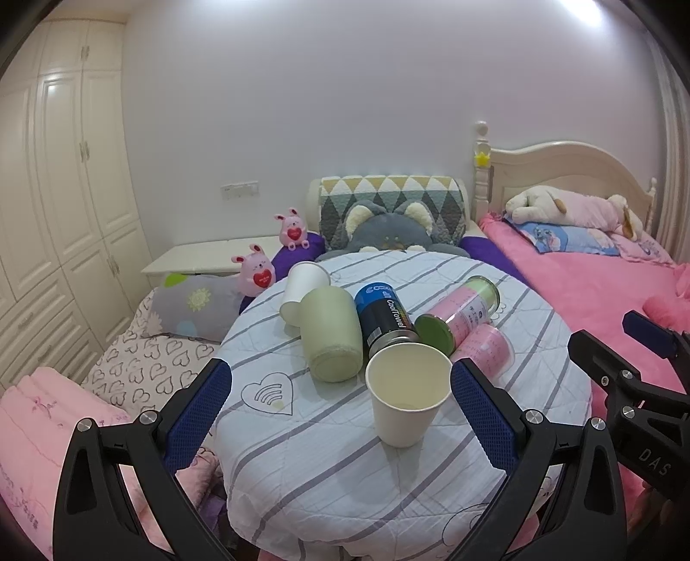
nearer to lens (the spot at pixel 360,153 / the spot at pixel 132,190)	the spot at pixel 360,153
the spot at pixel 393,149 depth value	1135 mm
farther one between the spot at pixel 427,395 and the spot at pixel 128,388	the spot at pixel 128,388
